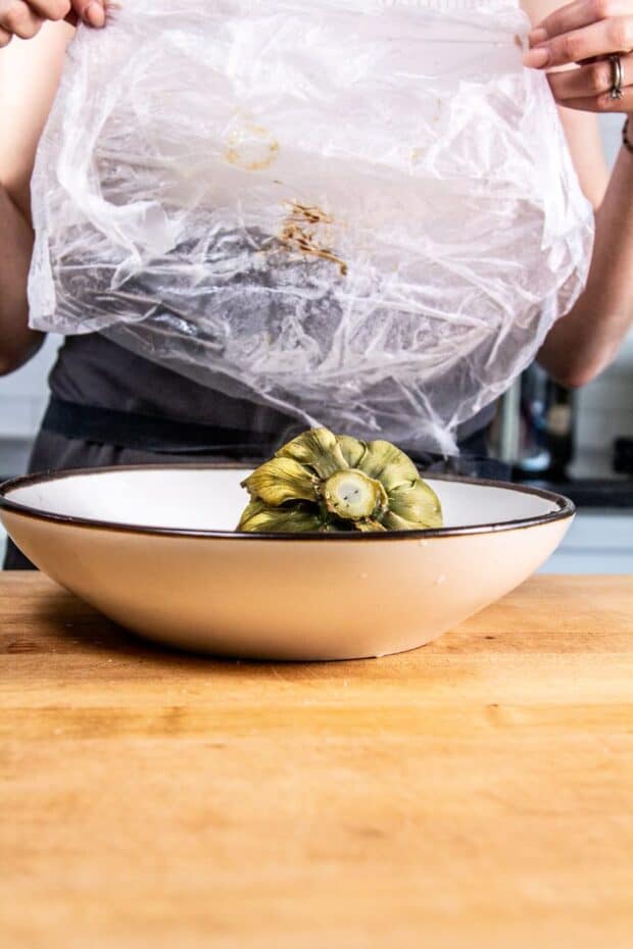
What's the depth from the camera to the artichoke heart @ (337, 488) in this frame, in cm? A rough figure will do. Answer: 68 cm.
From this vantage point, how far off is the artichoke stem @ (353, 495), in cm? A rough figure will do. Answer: 68 cm.
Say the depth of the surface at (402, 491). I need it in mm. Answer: 727 mm.
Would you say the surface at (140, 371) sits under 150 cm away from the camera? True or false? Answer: True.
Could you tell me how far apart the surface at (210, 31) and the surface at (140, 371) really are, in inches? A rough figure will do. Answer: 9 in.
